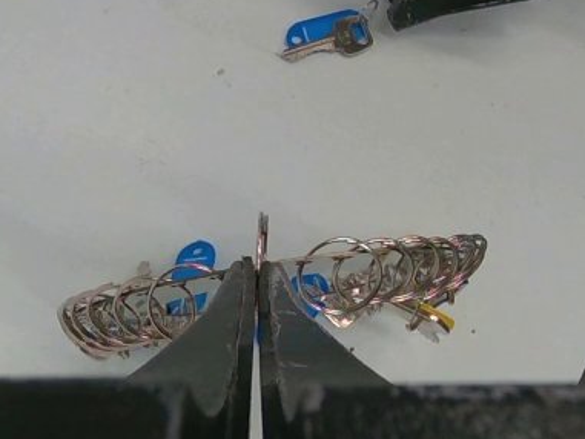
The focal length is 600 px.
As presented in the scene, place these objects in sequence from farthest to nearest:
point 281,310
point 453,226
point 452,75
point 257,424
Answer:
point 452,75 → point 453,226 → point 281,310 → point 257,424

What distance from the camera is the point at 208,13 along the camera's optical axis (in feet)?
1.200

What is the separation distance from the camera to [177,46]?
1.183ft

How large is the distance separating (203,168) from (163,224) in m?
0.039

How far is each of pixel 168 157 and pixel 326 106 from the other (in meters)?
0.096

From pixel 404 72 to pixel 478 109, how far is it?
4.7 cm

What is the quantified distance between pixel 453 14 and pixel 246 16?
0.409 feet

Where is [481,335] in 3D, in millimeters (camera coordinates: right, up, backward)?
(96, -59, -312)

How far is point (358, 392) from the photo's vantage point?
0.116ft

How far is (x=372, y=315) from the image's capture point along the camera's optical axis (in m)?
0.315

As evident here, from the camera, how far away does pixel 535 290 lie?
1.041 ft

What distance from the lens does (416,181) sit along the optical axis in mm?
334

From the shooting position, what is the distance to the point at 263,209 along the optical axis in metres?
0.333

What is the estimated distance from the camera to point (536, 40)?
0.353 metres

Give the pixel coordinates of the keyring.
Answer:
(380, 280)

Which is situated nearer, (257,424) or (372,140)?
(257,424)

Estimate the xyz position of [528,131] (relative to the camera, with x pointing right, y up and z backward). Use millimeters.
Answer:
(132, 49, -339)

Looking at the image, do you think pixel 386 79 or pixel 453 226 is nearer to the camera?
pixel 453 226
